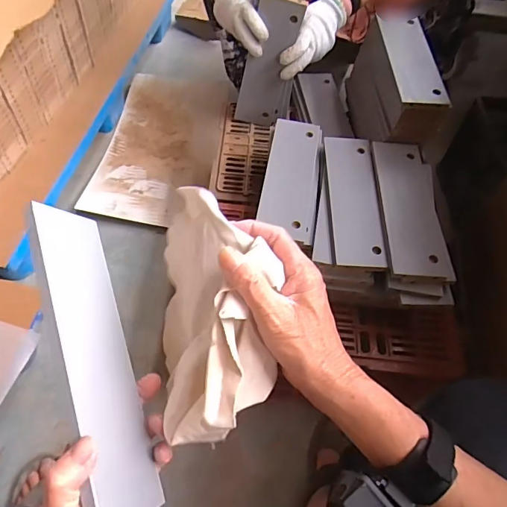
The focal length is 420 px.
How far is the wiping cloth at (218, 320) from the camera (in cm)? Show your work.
Endpoints: (209, 190), (204, 442)
Actual size ~ 22.2 cm
Apparent size = sqrt((209 - 204)**2 + (442 - 190)**2) = 252 px
Distance = focal length * actual size / apparent size = 420 * 22.2 / 252 = 37.0 cm
